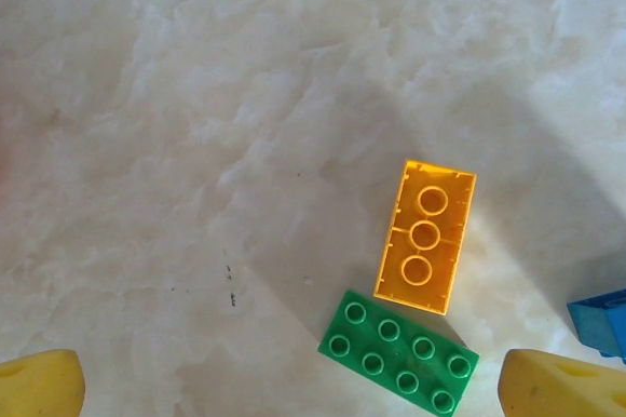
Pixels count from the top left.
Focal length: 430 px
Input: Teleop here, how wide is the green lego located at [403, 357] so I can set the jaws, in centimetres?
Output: roughly 3.0 cm
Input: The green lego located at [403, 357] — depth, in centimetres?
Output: roughly 18.5 cm
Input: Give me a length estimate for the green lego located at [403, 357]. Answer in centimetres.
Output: roughly 6.2 cm
